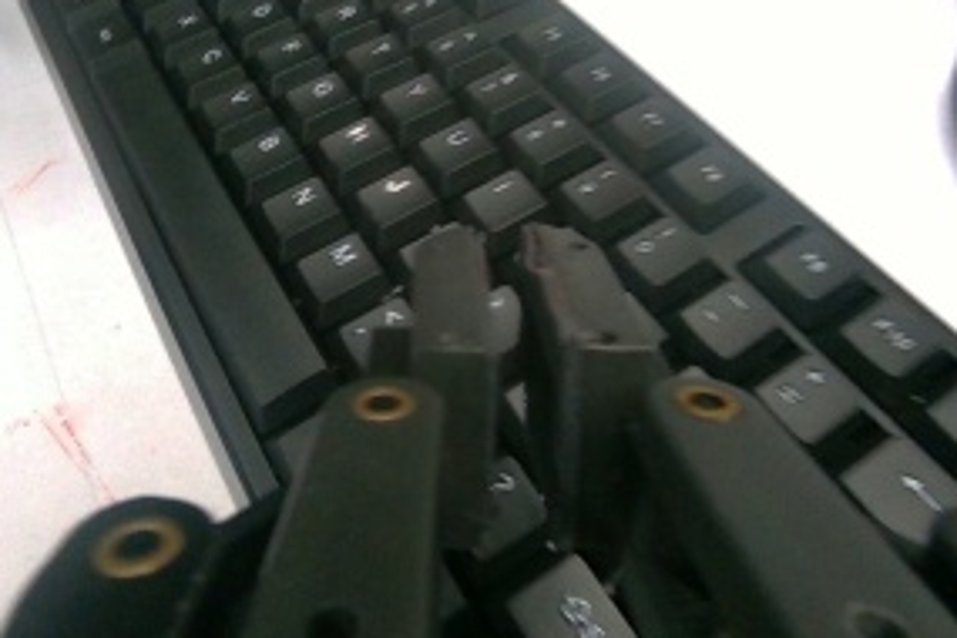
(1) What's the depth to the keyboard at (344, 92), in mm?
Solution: Maybe 179 mm.
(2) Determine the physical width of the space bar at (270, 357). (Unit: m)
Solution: roughly 0.016 m
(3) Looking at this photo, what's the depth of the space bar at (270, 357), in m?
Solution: The depth is 0.140 m.
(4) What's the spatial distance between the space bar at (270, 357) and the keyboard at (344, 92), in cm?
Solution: I get 7.2 cm.
